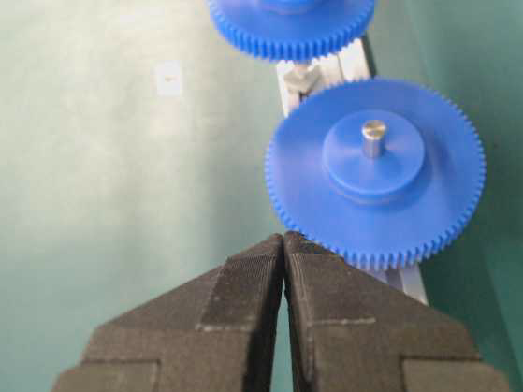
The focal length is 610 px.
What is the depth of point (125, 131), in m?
0.42
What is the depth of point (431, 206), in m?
0.32
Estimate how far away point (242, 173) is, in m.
0.40
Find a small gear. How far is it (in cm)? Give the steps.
Location: (375, 166)
Edge pixels: (287, 118), (468, 220)
Apparent size = sqrt((468 - 287)**2 + (220 - 118)**2) = 208 px
True size ~ 11.7 cm
Depth = focal length * true size / apparent size = 610 * 11.7 / 208 = 34.3 cm
